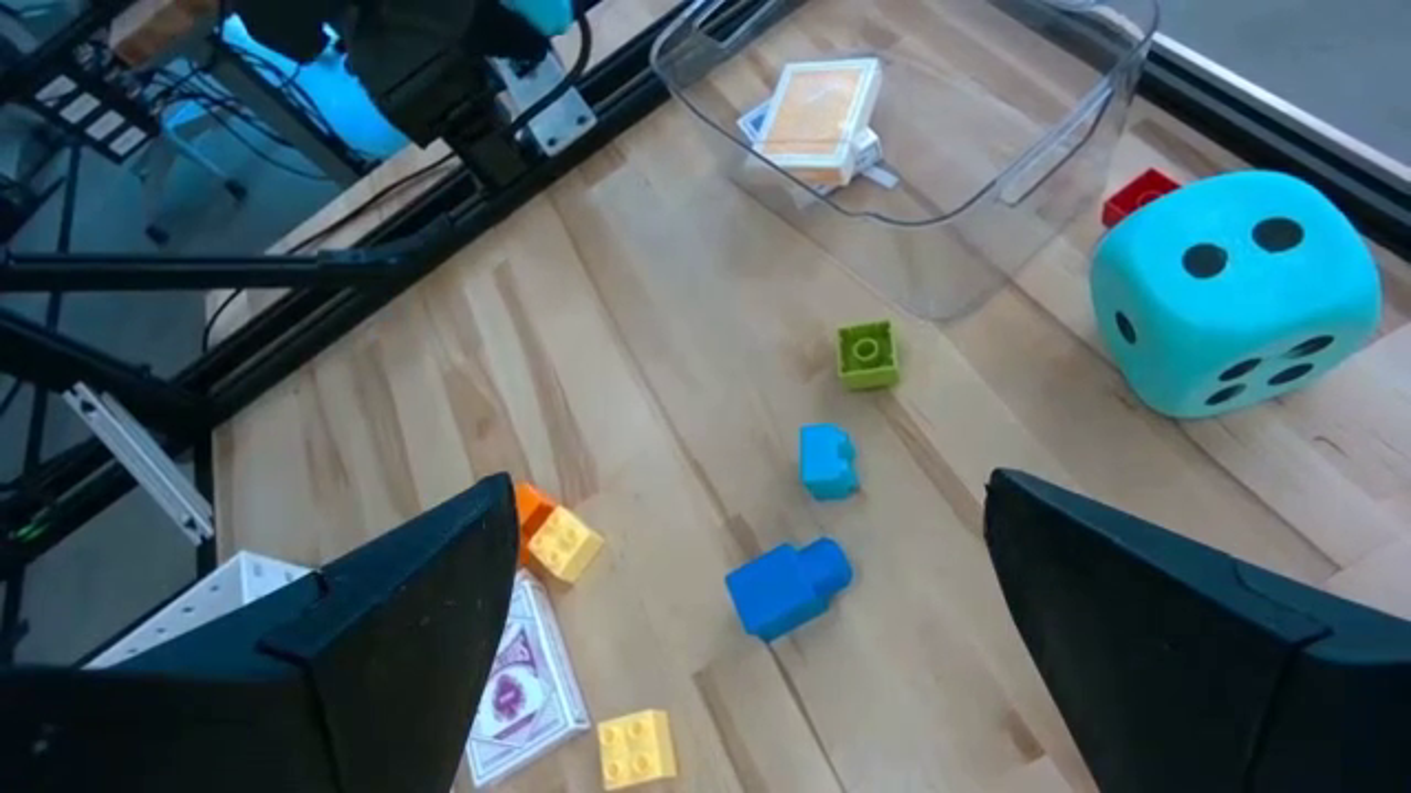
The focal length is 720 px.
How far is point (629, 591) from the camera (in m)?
0.42
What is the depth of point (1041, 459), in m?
0.36
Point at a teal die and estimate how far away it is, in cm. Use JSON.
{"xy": [1237, 287], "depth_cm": 28.3}
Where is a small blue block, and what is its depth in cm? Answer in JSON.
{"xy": [825, 443], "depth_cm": 37.4}
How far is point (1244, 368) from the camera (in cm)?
29.5
